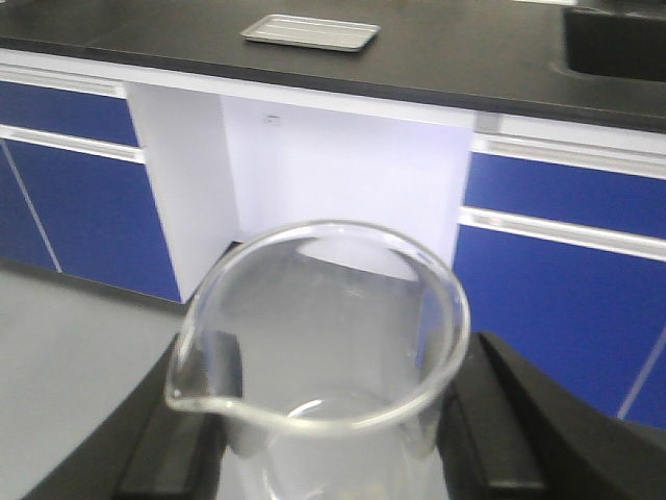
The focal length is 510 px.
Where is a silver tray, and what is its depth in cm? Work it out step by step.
Location: (285, 30)
Endpoints: (250, 26), (370, 39)
Apparent span = sqrt((370 - 250)^2 + (39 - 26)^2) = 121 px
Real span ≈ 24.9 cm
Depth = focal length * real span / apparent span = 510 * 24.9 / 121 = 105.0 cm
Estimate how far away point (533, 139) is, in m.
0.81
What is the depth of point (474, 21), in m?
1.07
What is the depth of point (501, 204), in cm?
89.7
